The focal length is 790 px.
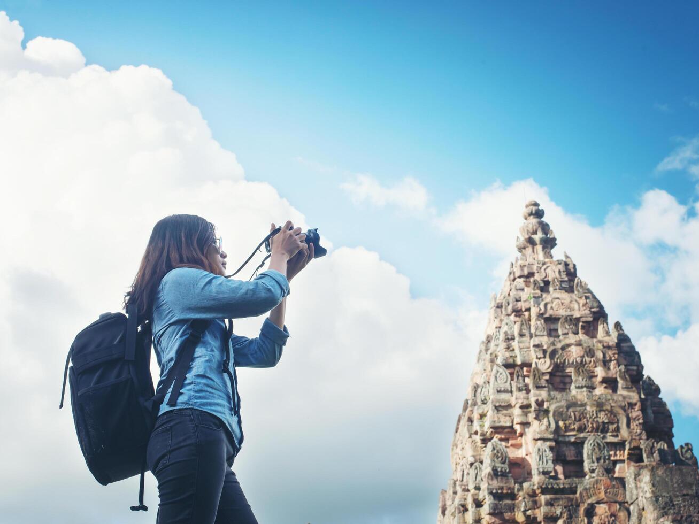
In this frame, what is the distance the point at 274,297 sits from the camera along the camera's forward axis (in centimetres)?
335

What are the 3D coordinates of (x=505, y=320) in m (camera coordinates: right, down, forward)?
(4.20, 1.57, 21.24)

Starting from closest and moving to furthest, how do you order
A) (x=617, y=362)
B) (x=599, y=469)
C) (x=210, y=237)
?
(x=210, y=237) < (x=599, y=469) < (x=617, y=362)

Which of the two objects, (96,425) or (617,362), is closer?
(96,425)

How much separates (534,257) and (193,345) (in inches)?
789

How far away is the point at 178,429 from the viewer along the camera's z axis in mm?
3011

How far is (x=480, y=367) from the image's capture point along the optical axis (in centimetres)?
2361

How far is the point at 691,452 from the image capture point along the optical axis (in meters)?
16.6

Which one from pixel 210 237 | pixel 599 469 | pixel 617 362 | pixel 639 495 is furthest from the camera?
pixel 617 362

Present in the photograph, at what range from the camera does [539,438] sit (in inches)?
668

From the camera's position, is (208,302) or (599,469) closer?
(208,302)

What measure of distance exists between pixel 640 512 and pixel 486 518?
342 centimetres

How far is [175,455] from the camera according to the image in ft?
9.73

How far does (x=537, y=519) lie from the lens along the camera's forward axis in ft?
50.9

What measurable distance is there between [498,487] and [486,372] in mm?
6675

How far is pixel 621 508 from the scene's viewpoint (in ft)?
50.6

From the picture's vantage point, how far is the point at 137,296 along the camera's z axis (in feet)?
11.3

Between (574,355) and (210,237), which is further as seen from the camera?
(574,355)

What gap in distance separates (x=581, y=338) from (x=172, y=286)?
58.3 ft

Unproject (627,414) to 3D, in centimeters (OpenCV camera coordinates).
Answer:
(621, 340, 1756)

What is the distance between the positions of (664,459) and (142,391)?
15342 millimetres

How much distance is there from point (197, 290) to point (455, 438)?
1959 centimetres

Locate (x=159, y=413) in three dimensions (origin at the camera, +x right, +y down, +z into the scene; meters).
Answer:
(-0.74, 0.60, 3.10)
